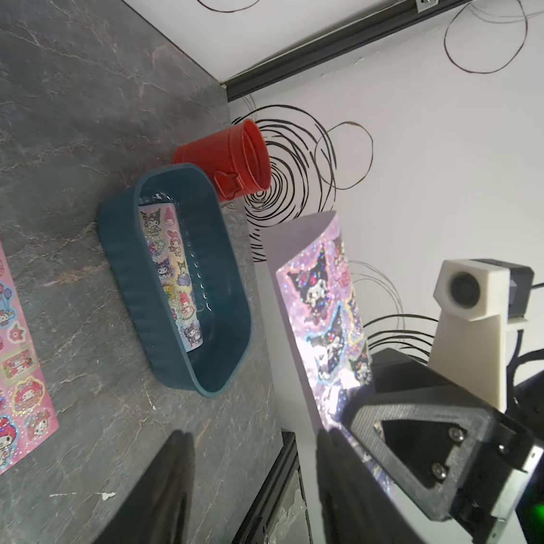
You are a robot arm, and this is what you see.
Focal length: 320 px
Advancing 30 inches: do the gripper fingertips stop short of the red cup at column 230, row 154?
No

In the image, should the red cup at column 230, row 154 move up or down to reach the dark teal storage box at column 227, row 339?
down

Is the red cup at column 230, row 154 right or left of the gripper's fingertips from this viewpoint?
left

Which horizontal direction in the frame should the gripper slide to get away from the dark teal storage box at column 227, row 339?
right

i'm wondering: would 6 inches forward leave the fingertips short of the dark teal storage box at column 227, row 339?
Yes

